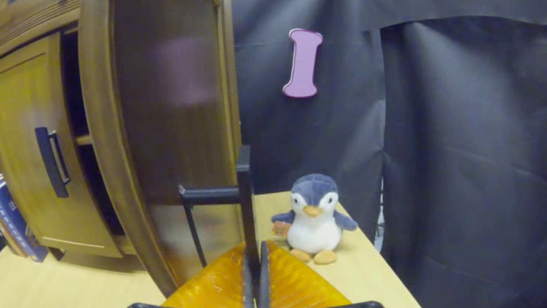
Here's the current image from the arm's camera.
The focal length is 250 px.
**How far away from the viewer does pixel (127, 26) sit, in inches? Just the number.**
3.1

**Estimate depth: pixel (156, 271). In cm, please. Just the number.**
10.9

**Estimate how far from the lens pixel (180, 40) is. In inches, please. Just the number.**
5.7

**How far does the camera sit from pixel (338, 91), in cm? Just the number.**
90.1

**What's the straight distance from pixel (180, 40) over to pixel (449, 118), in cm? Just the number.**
68.7

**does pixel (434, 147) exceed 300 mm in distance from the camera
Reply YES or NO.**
YES

